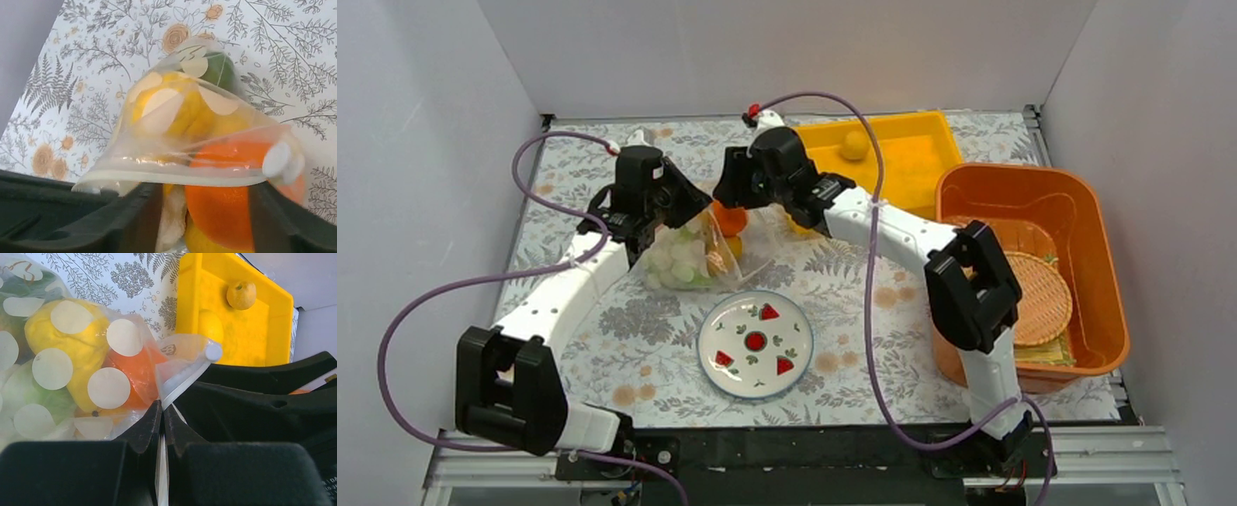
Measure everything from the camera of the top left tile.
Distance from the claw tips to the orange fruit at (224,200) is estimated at 1.8 centimeters.
